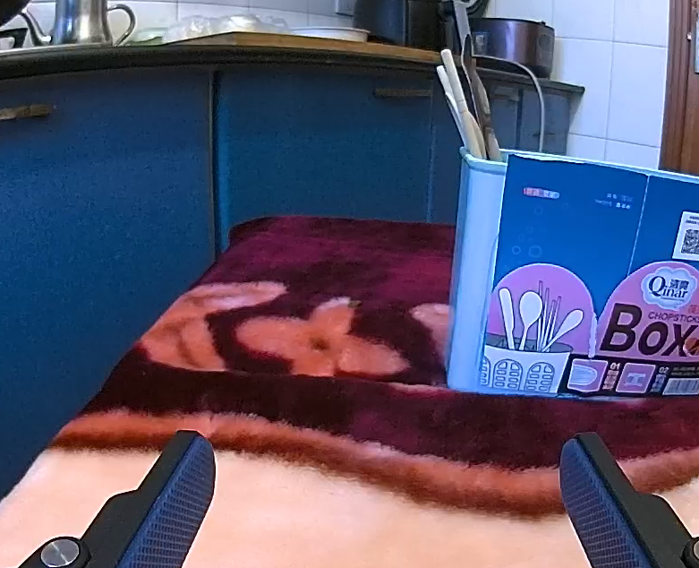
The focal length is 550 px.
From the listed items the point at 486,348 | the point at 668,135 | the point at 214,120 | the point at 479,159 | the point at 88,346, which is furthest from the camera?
the point at 668,135

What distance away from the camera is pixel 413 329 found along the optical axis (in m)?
0.338

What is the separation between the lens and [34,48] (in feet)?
1.426

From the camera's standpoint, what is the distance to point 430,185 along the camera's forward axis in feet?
3.292

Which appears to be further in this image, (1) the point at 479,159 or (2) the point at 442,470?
(1) the point at 479,159

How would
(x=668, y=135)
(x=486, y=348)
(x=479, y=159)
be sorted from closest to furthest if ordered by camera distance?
(x=479, y=159) < (x=486, y=348) < (x=668, y=135)

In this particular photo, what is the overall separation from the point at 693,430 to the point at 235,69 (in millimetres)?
596

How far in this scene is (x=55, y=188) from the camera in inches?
19.20

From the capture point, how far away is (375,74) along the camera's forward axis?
0.808 metres

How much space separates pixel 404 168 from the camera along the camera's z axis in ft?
3.052

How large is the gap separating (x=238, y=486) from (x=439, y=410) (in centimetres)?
9.9

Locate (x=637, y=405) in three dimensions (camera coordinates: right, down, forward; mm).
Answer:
(144, 61, 246)

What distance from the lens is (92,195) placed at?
1.717 feet

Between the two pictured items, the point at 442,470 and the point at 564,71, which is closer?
the point at 442,470

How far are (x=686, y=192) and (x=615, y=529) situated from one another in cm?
18.9

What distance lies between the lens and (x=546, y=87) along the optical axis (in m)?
1.320

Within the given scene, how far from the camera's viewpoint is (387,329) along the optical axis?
338 millimetres

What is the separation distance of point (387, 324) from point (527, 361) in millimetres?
104

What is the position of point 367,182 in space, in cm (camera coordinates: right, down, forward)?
(2.7, -16.0, 86.3)

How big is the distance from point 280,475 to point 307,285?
0.675ft

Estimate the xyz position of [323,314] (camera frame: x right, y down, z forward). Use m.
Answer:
(-0.017, 0.020, 0.350)

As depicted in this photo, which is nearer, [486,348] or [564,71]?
[486,348]

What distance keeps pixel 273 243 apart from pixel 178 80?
237 mm
